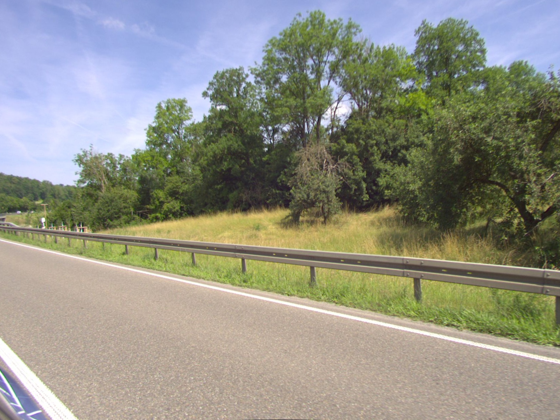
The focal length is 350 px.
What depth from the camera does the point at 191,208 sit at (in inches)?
2158

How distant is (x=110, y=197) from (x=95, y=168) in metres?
9.56

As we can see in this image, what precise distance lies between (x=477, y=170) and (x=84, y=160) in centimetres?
7354

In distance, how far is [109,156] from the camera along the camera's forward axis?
76287mm

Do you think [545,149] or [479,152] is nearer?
[545,149]

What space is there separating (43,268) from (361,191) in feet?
85.1

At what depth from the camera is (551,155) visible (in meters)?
13.5

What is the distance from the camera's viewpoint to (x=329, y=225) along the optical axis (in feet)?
99.2

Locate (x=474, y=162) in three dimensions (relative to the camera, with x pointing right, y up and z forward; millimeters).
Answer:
(8475, 1992, 15168)

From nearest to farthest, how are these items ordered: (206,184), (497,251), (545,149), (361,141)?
(497,251) → (545,149) → (361,141) → (206,184)

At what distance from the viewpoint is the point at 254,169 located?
48.7 meters

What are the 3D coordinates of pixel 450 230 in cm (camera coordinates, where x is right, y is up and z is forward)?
(821, -98, 1674)

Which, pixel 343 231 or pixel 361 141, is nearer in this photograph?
pixel 343 231

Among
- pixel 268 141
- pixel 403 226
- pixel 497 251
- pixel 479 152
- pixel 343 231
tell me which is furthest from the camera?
pixel 268 141

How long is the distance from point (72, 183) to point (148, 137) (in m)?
20.6

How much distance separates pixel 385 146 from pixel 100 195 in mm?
67058

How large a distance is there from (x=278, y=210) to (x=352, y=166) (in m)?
10.8

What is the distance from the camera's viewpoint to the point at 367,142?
31.4 meters

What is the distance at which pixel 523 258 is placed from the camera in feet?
37.3

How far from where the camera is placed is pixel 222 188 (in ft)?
168

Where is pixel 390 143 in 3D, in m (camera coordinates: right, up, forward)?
(10.42, 6.14, 32.91)

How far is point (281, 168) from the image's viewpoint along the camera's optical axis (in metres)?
41.8

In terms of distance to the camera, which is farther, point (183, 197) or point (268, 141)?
point (183, 197)
